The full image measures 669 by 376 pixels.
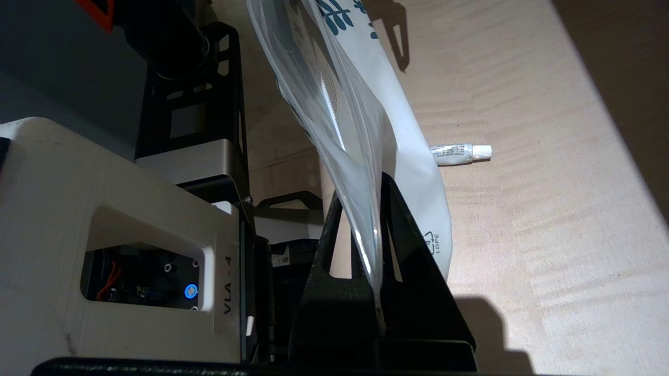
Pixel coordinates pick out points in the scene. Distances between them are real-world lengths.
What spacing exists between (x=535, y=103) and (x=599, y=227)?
0.309 feet

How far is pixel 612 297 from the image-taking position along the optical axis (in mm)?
187

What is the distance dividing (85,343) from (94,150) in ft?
0.391

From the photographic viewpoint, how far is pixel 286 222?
84.1cm

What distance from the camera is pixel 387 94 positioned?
16.4 centimetres

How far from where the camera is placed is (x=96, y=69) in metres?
0.839

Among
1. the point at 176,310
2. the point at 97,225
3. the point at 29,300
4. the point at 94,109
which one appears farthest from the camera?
the point at 94,109

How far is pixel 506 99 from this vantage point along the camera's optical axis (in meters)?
0.247

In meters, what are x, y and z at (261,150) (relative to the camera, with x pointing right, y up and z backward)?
(-0.287, 0.148, -1.282)

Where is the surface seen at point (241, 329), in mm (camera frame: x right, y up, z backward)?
(-103, -152, -361)

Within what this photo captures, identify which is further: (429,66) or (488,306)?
(429,66)

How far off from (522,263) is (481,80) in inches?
5.52

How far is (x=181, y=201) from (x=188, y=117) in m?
0.214

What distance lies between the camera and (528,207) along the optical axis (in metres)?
0.216

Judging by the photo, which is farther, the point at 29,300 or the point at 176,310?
the point at 176,310

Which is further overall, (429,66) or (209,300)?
(209,300)

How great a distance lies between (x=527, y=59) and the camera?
0.254m

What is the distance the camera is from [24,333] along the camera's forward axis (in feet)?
0.527

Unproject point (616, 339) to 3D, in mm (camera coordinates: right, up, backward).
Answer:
(150, -81, -180)

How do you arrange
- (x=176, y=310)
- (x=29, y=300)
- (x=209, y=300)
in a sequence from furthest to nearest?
1. (x=209, y=300)
2. (x=176, y=310)
3. (x=29, y=300)

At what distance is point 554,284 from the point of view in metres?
0.197

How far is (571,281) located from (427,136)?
0.428ft

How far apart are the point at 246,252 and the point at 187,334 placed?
0.136 m
